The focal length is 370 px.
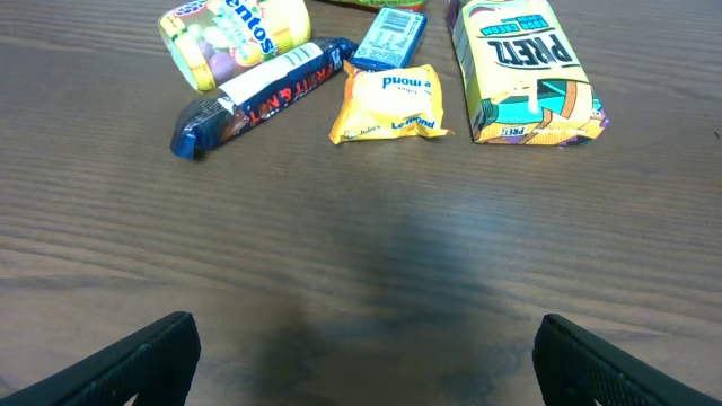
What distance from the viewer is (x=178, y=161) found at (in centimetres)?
23.9

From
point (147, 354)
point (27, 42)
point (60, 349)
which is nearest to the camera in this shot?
point (147, 354)

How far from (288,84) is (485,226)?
0.520 ft

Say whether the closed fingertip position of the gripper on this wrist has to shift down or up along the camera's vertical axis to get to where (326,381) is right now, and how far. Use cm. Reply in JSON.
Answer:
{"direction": "down", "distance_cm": 5.0}

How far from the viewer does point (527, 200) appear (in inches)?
8.84

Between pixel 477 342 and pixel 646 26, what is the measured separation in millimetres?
329

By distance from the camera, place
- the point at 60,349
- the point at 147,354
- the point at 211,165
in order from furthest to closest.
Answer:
the point at 211,165, the point at 60,349, the point at 147,354

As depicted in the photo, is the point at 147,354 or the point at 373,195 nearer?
the point at 147,354

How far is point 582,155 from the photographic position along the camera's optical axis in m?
0.244

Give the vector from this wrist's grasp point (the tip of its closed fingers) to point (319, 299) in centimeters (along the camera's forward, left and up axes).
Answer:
(9.7, 2.2, -1.6)

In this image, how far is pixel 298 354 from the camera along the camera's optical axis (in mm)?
178

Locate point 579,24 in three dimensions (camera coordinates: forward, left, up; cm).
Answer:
(32.2, -19.0, 15.9)

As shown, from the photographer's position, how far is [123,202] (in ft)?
0.730

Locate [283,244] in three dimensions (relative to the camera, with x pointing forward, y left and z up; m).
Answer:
(0.209, 0.046, -0.023)

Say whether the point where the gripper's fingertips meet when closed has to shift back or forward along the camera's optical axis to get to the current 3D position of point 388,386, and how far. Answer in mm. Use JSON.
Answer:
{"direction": "forward", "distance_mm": 75}

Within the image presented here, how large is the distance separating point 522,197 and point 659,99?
0.151 meters

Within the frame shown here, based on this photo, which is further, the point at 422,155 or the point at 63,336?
the point at 422,155

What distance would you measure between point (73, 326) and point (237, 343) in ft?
0.279

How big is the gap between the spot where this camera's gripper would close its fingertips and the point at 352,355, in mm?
92

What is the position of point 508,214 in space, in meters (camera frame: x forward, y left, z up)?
(0.219, -0.086, -0.007)

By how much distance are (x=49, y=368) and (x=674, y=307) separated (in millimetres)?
314

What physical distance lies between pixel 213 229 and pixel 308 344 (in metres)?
0.088

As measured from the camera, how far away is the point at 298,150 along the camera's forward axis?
245mm

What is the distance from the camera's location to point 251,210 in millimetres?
220

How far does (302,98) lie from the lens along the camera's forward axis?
0.884ft

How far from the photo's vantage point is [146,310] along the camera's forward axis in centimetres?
18.8

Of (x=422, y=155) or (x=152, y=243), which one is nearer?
(x=152, y=243)
